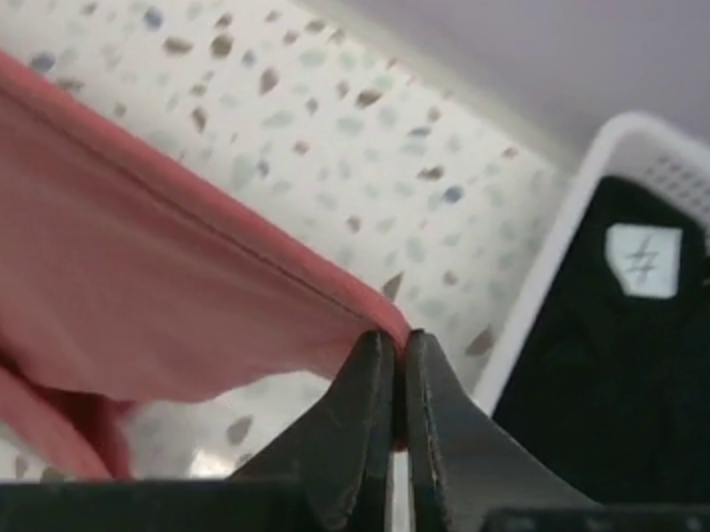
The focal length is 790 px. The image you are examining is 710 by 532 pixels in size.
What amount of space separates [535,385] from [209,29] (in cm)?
33.6

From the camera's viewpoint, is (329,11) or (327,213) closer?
(327,213)

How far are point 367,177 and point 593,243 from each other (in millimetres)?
166

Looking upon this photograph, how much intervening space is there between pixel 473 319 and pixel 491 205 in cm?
9.1

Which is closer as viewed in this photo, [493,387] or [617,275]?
[493,387]

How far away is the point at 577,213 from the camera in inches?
18.81

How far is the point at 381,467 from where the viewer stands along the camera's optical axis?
87mm

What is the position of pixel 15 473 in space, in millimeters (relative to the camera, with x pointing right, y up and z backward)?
(-189, -115, -450)

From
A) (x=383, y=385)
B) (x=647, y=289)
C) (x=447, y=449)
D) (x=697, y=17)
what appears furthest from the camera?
(x=647, y=289)

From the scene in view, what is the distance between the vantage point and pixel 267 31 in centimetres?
57.9

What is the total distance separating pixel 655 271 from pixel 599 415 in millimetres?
118

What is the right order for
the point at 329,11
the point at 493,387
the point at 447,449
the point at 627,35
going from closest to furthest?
the point at 447,449 < the point at 493,387 < the point at 627,35 < the point at 329,11

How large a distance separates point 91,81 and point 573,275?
0.34m

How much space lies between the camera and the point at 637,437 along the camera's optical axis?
1.708 feet

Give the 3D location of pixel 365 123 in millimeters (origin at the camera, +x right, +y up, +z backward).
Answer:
(8, 105, -579)

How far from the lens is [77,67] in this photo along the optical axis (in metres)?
0.53

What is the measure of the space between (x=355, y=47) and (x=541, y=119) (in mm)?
156

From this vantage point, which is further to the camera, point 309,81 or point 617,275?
point 309,81

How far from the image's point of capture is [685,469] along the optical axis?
1.728ft

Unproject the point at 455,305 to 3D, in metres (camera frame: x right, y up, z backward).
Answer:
(0.071, -0.028, -0.555)

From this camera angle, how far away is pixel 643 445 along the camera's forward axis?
521mm

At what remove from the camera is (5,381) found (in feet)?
1.31

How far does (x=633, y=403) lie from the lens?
525mm
